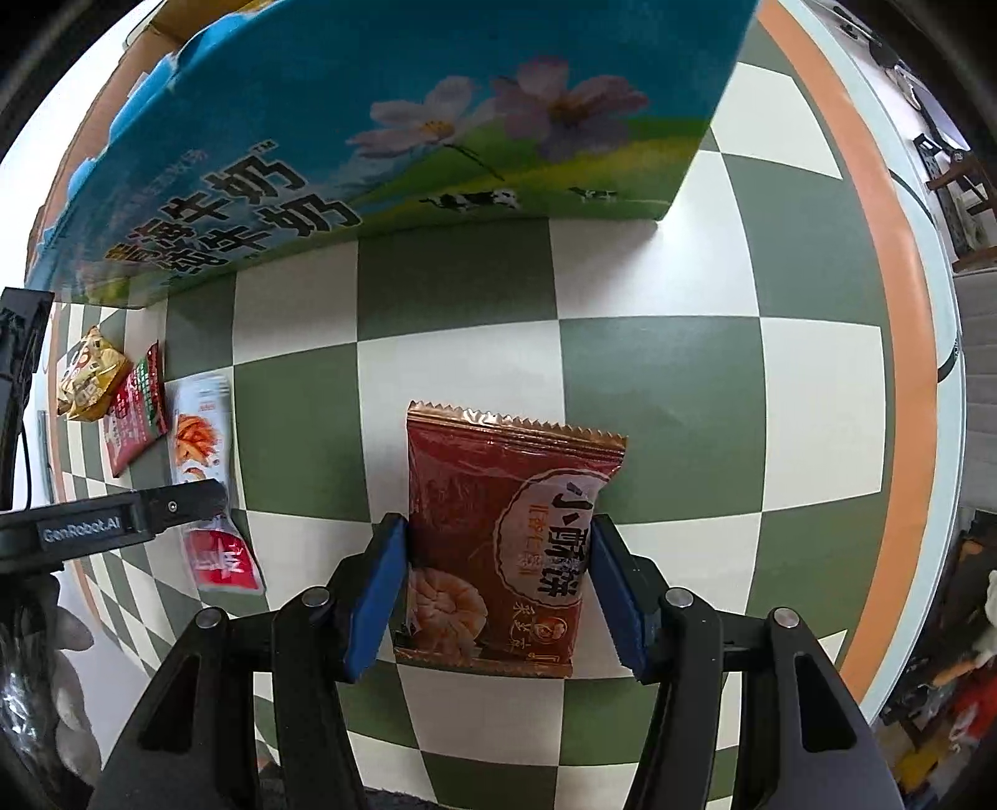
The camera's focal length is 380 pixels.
Q1. Compared to 29 mm, is the brown-red shrimp cracker packet at pixel (503, 493) wider? Write 1 for yes and 0 for no.
A1. 1

Q2. How far does the camera sit from the brown-red shrimp cracker packet at pixel (503, 493)? Report lengths in mm.
A2. 104 mm

